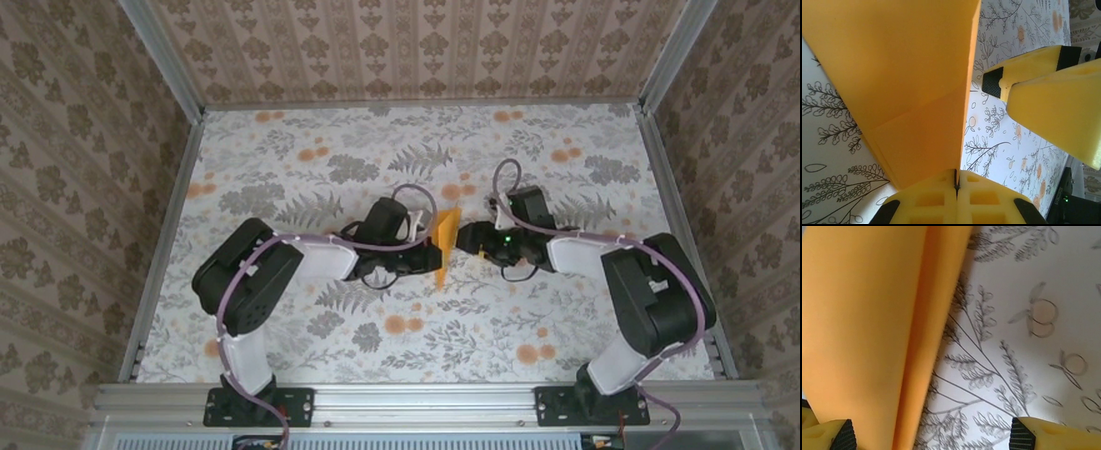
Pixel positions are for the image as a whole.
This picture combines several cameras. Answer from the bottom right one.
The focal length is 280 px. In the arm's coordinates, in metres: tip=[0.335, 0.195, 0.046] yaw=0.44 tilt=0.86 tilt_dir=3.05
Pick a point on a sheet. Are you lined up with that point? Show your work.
Sheet: at (877, 295)
Where the gripper would land if lowered straight down: (990, 406)
Gap right in the picture ≈ -0.019 m
Gap up in the picture ≈ 0.046 m
Picture right, in the arm's axes = (cos(yaw), sin(yaw)) = (cos(0.44), sin(0.44)) = (0.905, 0.426)
Picture up, in the arm's axes = (-sin(yaw), cos(yaw)) = (-0.426, 0.905)
Move = gap right · picture right + gap up · picture up = -0.019 · (0.905, 0.426) + 0.046 · (-0.426, 0.905) = (-0.037, 0.034) m
Goal = tip + move = (0.335, 0.195) + (-0.037, 0.034) = (0.298, 0.229) m
Length of the move = √((-0.037)² + 0.034²) = 0.050 m
Lined up (within 0.02 m)? 0.050 ≥ 0.02, so no
